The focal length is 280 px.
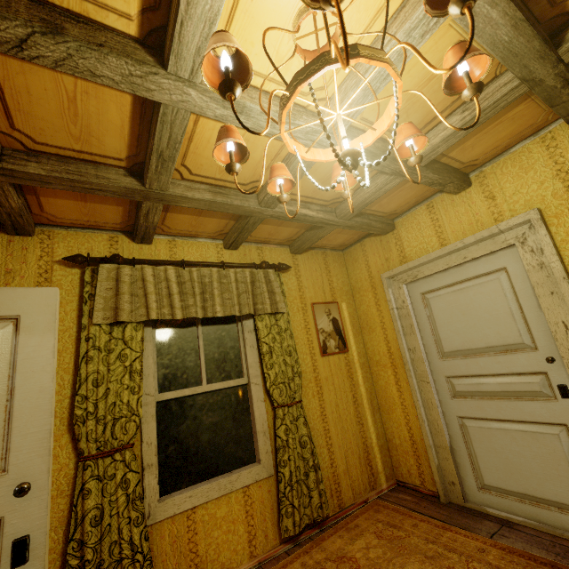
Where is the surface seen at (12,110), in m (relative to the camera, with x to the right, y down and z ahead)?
(-1.32, -0.84, 1.38)

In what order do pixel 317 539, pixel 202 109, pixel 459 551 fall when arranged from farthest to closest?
pixel 317 539 → pixel 459 551 → pixel 202 109

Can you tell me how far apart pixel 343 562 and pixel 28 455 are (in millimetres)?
2295

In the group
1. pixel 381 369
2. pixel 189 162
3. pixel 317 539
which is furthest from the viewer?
pixel 381 369

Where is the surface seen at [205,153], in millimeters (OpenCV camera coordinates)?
(-511, -852, 1848)

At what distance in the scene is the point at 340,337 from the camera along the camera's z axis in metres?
3.49

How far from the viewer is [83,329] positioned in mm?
2133

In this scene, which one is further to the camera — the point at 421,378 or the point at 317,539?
the point at 421,378

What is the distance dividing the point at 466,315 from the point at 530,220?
94 centimetres

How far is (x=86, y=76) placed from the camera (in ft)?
3.83

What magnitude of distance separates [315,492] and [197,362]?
1.62 meters

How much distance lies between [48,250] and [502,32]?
10.3 feet

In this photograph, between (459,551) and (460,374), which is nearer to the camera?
(459,551)

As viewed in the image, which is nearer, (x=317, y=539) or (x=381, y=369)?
(x=317, y=539)

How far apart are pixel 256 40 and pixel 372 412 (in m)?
3.58

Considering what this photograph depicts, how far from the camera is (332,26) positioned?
122 cm

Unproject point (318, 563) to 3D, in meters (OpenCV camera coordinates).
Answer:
(0.27, 2.17, 2.22)

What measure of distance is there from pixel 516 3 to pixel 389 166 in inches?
39.0

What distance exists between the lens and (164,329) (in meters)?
2.60

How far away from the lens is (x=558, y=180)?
2.09 metres

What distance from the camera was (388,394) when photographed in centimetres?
336

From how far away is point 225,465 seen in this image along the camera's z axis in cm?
251

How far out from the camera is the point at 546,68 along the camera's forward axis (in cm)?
150
